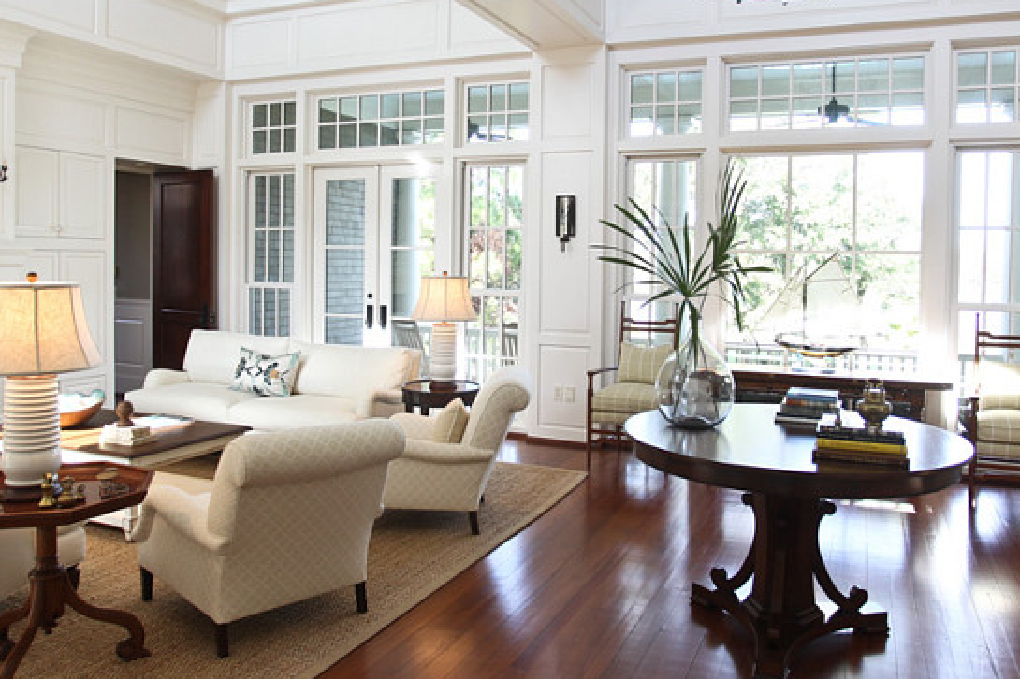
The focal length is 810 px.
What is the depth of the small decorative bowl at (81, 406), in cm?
448.0
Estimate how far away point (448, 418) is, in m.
3.914
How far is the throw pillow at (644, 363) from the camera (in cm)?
557.4
